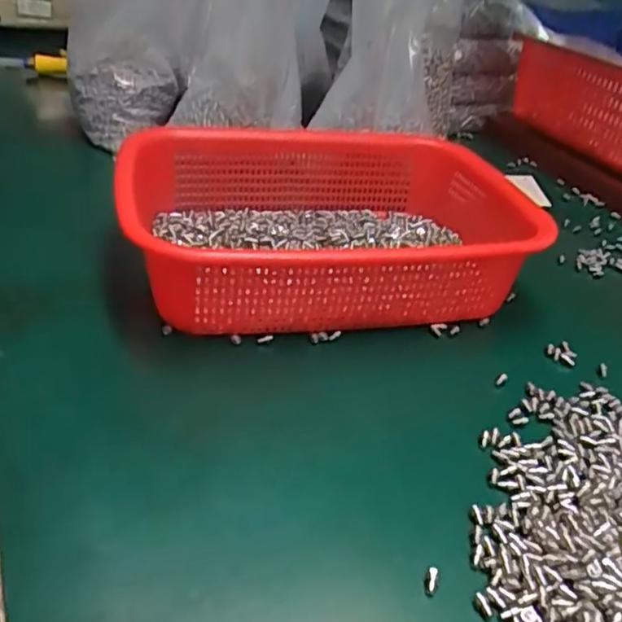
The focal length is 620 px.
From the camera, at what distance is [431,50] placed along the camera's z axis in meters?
0.646

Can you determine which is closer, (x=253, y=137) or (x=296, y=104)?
(x=253, y=137)

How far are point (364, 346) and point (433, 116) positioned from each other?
0.351 meters

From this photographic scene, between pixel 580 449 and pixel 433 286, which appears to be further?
pixel 433 286

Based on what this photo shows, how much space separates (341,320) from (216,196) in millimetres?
186

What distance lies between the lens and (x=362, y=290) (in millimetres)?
387

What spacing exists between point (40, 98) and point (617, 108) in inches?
30.51

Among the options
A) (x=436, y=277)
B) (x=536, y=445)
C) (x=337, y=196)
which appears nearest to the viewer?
(x=536, y=445)

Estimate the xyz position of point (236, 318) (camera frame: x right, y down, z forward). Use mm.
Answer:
(-46, 5, 385)

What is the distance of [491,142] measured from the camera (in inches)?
30.88

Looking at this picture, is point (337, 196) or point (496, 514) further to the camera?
point (337, 196)

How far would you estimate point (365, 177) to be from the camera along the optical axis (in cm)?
54.8

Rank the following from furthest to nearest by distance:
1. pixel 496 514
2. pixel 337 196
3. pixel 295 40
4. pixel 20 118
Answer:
pixel 20 118 > pixel 295 40 > pixel 337 196 > pixel 496 514

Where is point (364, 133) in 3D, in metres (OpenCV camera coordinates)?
(0.046, -0.153, 0.533)

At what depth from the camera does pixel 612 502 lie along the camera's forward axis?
0.307 m

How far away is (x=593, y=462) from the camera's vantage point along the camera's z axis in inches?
13.12

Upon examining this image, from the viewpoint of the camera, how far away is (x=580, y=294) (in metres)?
0.498

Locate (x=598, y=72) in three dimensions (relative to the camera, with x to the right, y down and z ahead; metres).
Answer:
(0.299, -0.249, 0.644)

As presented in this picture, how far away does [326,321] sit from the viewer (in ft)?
1.309

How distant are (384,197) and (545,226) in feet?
0.593

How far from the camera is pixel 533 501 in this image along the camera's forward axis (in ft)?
1.011

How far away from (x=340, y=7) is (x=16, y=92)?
0.495m

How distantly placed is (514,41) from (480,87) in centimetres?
6.4
